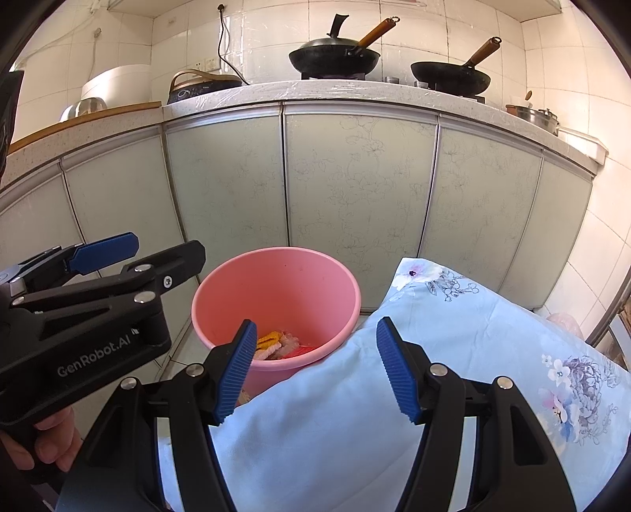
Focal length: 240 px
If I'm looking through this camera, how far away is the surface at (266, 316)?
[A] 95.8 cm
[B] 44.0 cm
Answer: B
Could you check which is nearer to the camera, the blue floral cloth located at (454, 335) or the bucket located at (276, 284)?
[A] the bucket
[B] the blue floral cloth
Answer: B
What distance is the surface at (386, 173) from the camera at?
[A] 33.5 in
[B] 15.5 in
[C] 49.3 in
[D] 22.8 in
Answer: D
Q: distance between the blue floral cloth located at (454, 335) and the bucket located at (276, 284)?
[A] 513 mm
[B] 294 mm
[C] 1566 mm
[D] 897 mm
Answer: B
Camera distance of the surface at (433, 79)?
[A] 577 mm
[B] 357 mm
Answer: A
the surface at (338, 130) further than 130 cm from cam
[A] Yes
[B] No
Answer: B
